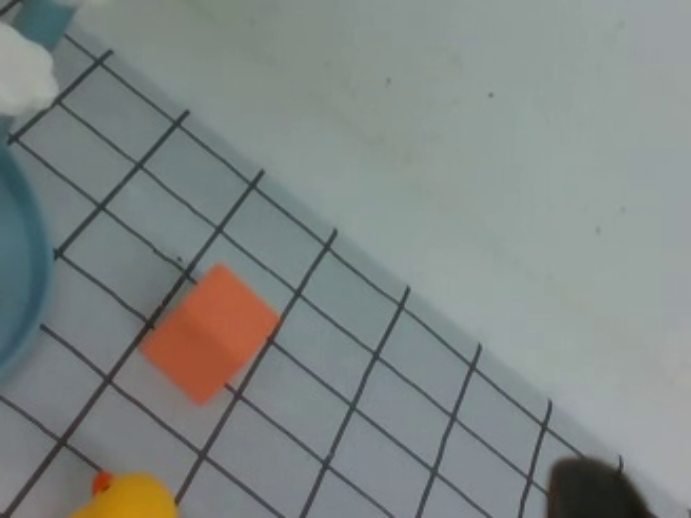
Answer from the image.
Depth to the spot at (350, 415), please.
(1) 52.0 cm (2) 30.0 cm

(1)

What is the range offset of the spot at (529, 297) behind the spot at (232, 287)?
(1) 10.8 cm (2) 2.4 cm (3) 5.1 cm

(1)

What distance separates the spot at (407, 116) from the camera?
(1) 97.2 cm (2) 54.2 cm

(2)

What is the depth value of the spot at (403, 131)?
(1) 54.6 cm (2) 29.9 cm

(1)

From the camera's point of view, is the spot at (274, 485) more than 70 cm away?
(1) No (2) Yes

(1)

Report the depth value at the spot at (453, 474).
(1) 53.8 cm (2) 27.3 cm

(1)

